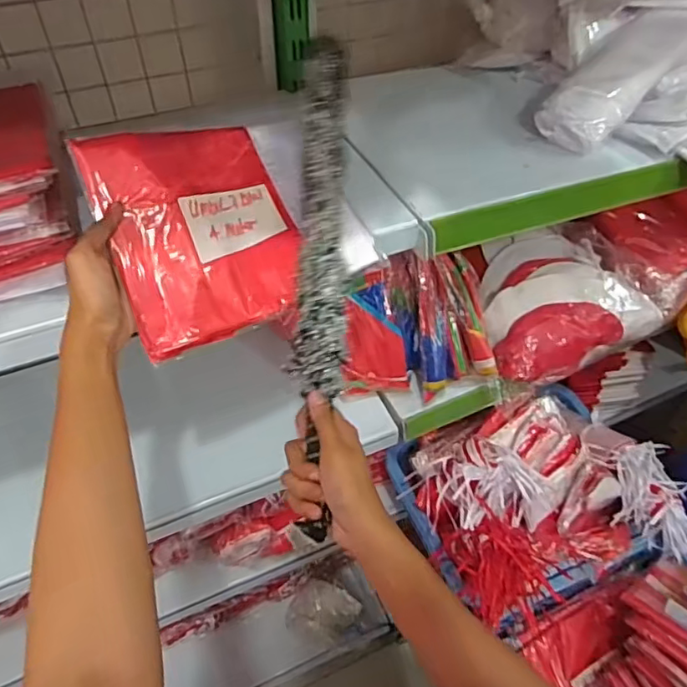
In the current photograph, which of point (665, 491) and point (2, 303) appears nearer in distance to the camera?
point (2, 303)

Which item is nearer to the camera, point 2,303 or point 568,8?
point 2,303

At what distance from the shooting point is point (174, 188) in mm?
492

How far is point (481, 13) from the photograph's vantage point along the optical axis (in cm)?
82.1

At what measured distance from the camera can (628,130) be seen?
0.687 m

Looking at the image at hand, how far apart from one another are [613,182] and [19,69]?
71.7 cm

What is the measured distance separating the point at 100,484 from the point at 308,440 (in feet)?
0.580

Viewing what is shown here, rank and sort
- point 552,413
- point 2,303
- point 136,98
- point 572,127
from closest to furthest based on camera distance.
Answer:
point 2,303, point 572,127, point 136,98, point 552,413

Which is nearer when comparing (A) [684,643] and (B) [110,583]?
(B) [110,583]

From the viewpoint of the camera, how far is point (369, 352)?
0.812 metres

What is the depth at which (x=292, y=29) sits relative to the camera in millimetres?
727

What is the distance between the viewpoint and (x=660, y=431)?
1414mm

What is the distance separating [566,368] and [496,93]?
1.326 feet

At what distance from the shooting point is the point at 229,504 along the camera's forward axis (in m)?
0.773

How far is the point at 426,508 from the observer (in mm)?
928

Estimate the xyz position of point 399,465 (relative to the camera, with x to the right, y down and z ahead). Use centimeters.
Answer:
(10.1, 21.9, 102.3)

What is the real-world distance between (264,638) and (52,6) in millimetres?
1226

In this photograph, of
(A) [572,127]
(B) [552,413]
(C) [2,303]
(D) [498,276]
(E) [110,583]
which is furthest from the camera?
(B) [552,413]

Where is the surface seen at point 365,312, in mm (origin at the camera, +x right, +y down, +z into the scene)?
(31, -42, 793)

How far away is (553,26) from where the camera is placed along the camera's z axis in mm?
807

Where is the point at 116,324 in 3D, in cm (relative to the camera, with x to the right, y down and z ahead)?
(-18.0, -1.5, 45.2)

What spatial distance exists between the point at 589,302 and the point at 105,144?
67.4 centimetres

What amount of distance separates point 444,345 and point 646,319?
0.996ft
